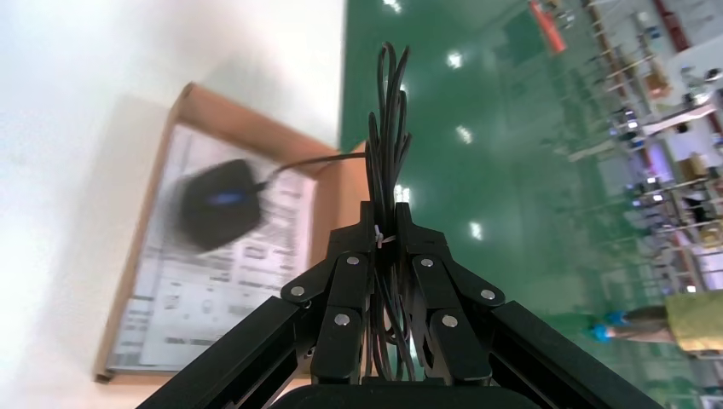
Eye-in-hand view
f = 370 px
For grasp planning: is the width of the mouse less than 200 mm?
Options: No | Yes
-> Yes
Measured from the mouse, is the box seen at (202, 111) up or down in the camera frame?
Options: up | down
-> up
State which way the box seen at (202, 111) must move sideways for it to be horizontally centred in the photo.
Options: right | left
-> right
